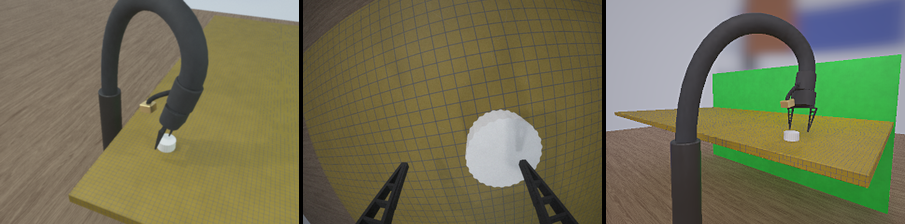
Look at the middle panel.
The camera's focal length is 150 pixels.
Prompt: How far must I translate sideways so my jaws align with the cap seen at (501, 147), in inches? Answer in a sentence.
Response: With respect to the gripper tips, the lateral displacement of the cap seen at (501, 147) is 1.0 inches to the right.

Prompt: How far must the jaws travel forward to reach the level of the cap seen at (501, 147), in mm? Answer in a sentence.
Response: The along-axis distance from the fingertips to the cap seen at (501, 147) works out to 9 millimetres.

